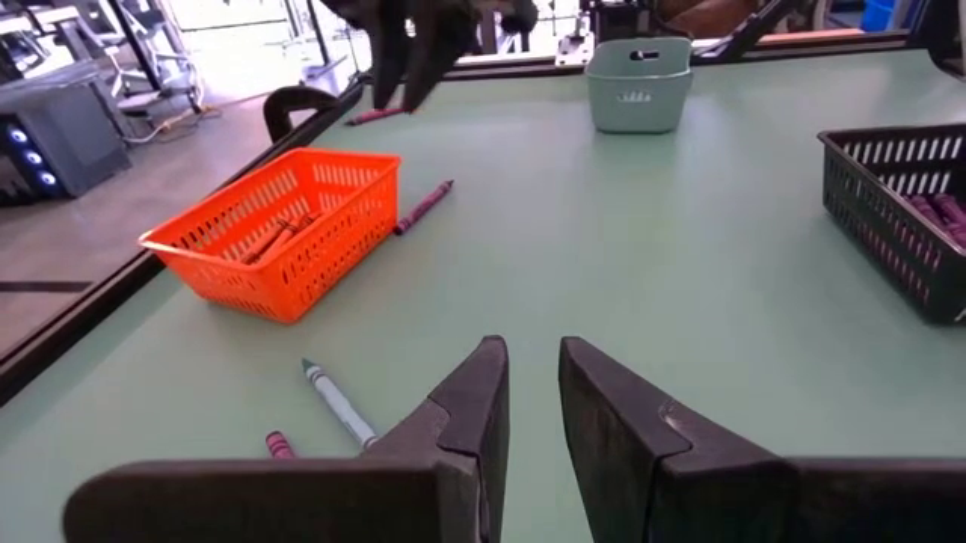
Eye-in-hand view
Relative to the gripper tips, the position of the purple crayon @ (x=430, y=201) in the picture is higher.
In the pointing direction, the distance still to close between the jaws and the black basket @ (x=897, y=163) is 25.4 cm.
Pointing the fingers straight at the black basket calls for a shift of 27.9 cm to the right and 1.3 cm up.
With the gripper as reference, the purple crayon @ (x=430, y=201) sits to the left.
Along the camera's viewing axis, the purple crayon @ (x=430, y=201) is 45.4 cm out.
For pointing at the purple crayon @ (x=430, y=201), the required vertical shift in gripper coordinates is down.
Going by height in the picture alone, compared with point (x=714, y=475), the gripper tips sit higher.
